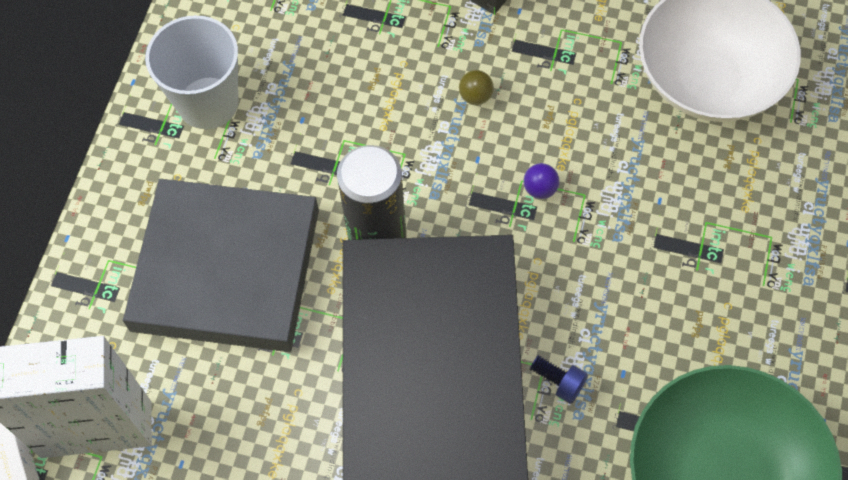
The camera sees the box at x=72, y=398 at a depth of 36.7 inches.
The ball at x=476, y=87 and the box at x=72, y=398 sit about 18.5 inches from each other.
The spot at x=65, y=300 sits 44.2 inches from the camera.
